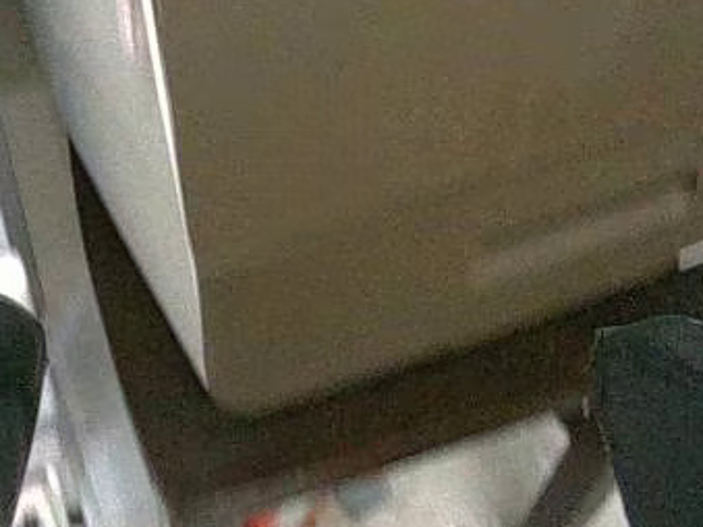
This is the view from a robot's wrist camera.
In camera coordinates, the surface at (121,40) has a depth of 11.3 in.
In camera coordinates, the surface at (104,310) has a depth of 20.2 in.
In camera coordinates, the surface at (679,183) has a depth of 15.9 in.
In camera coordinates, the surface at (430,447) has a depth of 18.3 in.
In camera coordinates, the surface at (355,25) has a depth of 11.0 in.
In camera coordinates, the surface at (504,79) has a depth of 12.5 in.
